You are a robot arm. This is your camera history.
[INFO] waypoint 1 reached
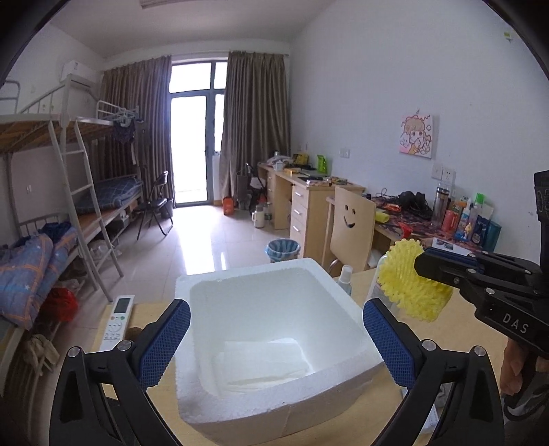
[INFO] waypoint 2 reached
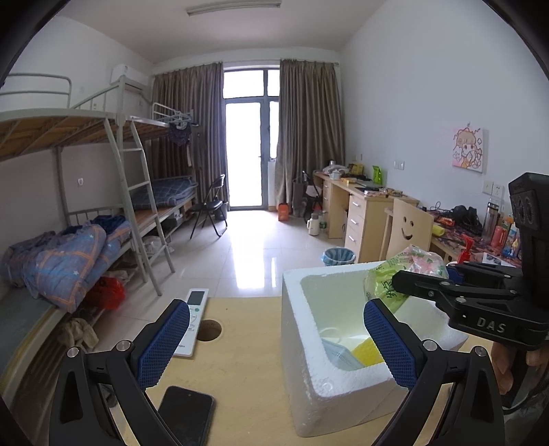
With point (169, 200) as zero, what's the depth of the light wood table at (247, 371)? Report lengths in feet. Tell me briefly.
-7.2ft, approximately.

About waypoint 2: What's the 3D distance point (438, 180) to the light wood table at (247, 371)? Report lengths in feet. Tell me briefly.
Close to 5.8ft.

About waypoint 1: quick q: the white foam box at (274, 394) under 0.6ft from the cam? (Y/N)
Y

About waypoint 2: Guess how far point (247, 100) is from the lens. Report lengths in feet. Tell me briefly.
Maybe 9.9ft.

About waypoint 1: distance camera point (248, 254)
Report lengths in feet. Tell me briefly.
6.9ft, roughly.

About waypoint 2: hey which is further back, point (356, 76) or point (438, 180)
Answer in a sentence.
Point (356, 76) is farther.

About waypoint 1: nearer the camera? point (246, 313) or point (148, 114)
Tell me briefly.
Should be point (246, 313).

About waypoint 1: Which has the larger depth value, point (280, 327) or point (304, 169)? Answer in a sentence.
I think point (304, 169).

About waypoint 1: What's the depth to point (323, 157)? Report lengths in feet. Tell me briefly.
Somewhere near 7.3ft.

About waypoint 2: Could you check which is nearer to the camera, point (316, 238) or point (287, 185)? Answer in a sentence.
That's point (316, 238).

